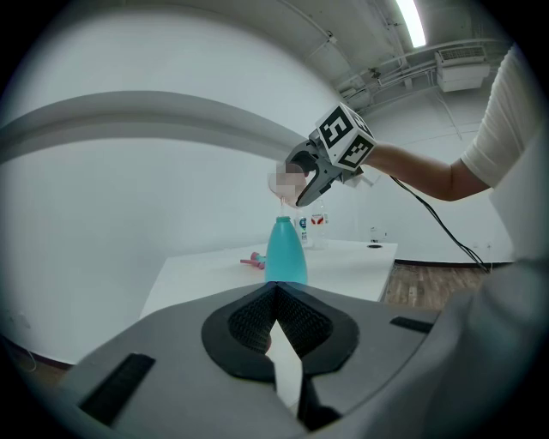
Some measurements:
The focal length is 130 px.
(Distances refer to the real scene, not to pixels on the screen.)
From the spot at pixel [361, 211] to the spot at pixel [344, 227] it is 596 mm.
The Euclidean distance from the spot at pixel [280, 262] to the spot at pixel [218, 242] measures 504 mm.
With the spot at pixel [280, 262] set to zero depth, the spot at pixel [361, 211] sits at 1490 mm.
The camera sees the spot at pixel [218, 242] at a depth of 621 mm.
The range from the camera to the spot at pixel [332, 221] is 1247 mm.
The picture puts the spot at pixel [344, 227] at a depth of 1406 mm.
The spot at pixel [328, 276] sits 271 mm from the camera.
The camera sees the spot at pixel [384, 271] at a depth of 241 mm.
